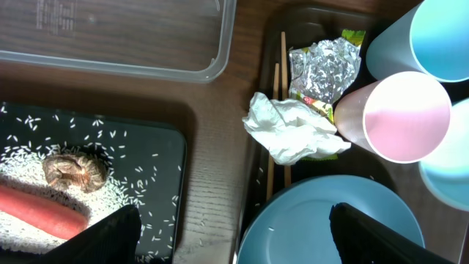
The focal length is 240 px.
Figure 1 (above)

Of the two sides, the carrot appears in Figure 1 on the left.
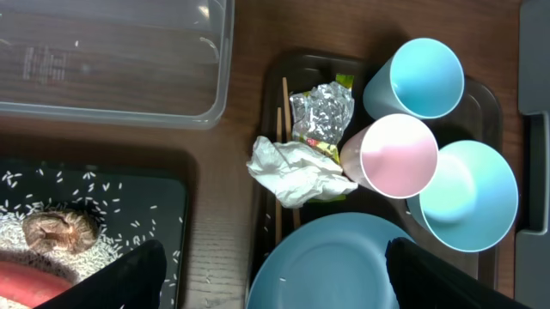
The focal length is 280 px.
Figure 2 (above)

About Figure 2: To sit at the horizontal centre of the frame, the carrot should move right.
